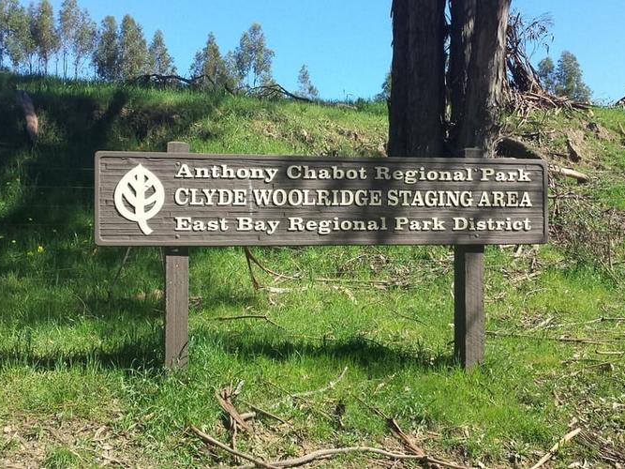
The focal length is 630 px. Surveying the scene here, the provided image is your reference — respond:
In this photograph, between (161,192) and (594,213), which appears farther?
(594,213)

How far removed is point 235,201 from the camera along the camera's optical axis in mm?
4493

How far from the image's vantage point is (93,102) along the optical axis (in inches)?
400

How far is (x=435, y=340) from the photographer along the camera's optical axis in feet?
18.2

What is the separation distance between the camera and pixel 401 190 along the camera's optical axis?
15.5 feet

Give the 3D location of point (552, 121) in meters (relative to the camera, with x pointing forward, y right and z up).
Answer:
(12.12, 4.57, 2.15)

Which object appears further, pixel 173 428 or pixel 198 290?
pixel 198 290

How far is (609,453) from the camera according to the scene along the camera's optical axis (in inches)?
156

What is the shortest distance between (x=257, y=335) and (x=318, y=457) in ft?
5.99

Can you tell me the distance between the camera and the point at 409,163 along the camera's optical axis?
15.6 ft

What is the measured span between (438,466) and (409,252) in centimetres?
451

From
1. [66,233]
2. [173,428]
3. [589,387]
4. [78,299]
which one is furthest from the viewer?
[66,233]

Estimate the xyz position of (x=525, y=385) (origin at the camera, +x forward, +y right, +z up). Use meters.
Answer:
(4.68, 1.57, -1.12)

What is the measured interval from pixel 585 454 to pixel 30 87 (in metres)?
9.72

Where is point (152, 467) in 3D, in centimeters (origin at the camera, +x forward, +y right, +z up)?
(350, -89, -129)

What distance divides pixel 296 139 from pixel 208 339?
6.35 m

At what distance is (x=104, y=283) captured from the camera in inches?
260

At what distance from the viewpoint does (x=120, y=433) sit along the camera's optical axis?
3.79m

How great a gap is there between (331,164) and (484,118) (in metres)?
4.11

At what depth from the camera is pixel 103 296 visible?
6306mm

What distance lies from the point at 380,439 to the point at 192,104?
795 centimetres

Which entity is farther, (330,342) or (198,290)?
(198,290)

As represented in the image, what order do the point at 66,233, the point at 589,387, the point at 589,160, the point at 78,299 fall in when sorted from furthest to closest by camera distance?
1. the point at 589,160
2. the point at 66,233
3. the point at 78,299
4. the point at 589,387
